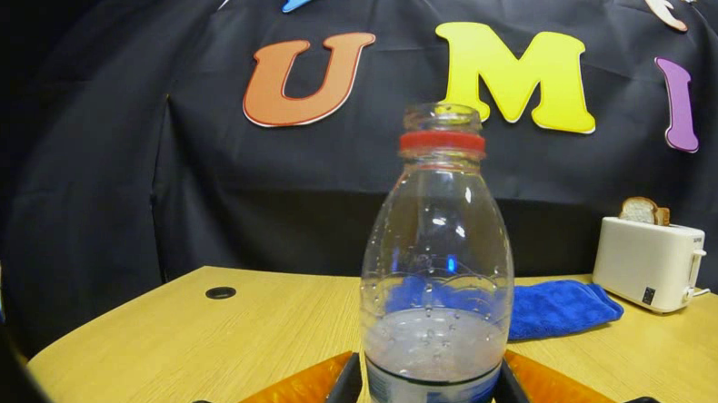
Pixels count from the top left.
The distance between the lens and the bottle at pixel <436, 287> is 0.086m.
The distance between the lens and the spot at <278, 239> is 0.549m.
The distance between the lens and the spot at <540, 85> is 0.446m.
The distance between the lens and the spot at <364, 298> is 0.104m.
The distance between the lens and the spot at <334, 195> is 0.512m.
